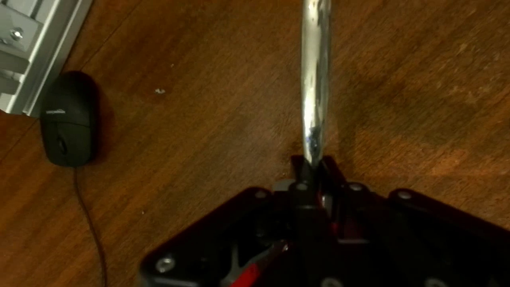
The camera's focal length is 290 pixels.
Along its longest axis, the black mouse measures 10 cm.
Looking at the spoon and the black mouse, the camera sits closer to the spoon.
